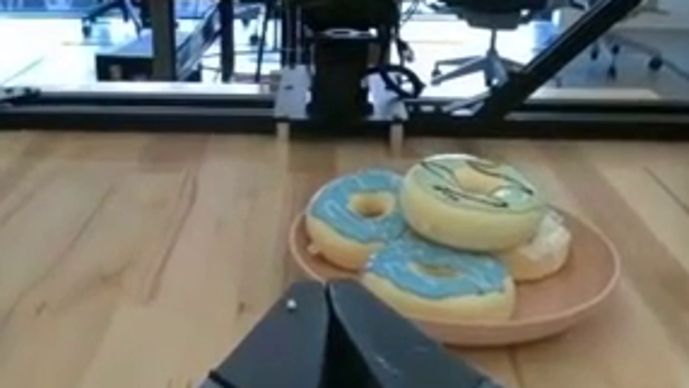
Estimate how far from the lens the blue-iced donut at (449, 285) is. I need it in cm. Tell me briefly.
40.6 centimetres.

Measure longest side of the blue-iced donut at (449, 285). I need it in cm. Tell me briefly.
That's around 7.8 centimetres.

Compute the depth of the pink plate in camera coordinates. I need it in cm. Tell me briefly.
Close to 44.1 centimetres.

